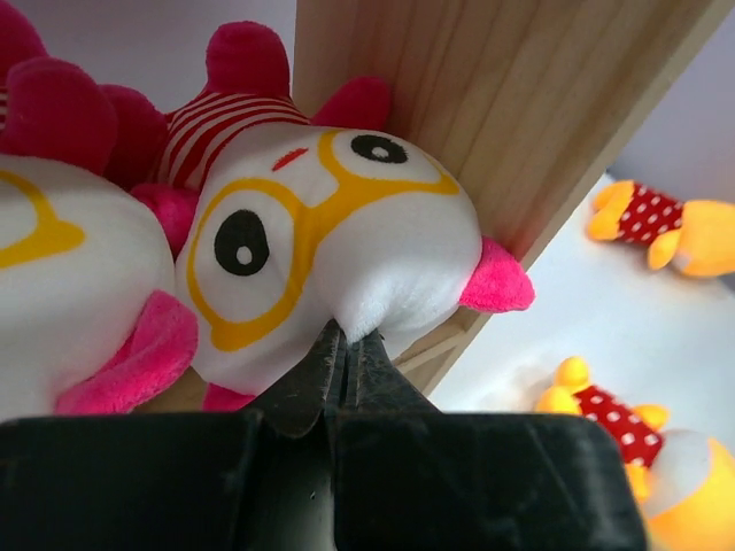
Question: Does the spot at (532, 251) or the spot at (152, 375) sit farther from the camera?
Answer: The spot at (532, 251), it's more distant.

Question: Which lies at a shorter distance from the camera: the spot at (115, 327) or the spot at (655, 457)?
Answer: The spot at (115, 327).

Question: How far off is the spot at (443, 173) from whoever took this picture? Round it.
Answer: It's about 16 centimeters away.

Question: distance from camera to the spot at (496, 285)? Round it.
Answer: Estimated at 15 centimeters.

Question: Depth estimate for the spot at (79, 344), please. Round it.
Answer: It's about 11 centimeters away.

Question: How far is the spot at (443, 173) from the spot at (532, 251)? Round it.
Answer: ~5 centimeters

